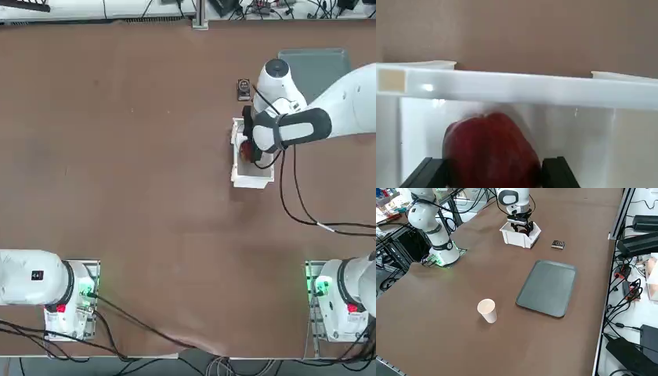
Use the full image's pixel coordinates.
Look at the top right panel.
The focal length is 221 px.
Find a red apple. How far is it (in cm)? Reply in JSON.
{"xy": [491, 172], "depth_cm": 11.6}
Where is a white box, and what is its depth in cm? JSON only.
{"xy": [496, 87], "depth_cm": 8.5}
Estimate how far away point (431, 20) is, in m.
0.18
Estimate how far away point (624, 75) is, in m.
0.17
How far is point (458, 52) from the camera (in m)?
0.19
